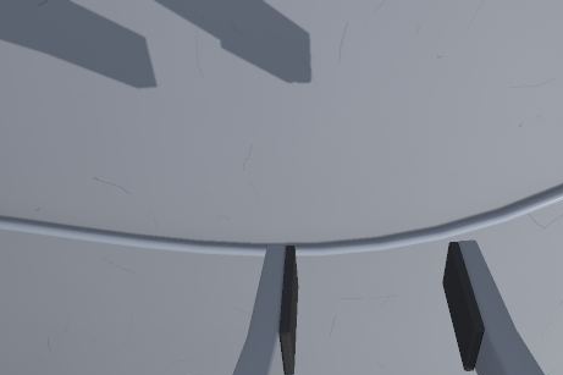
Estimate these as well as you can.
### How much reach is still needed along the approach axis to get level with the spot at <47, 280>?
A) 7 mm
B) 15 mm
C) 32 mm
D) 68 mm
D) 68 mm

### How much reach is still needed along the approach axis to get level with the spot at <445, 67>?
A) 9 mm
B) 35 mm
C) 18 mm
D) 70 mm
D) 70 mm

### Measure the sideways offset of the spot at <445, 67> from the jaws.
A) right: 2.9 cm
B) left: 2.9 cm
A) right: 2.9 cm

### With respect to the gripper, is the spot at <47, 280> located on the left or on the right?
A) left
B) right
A) left

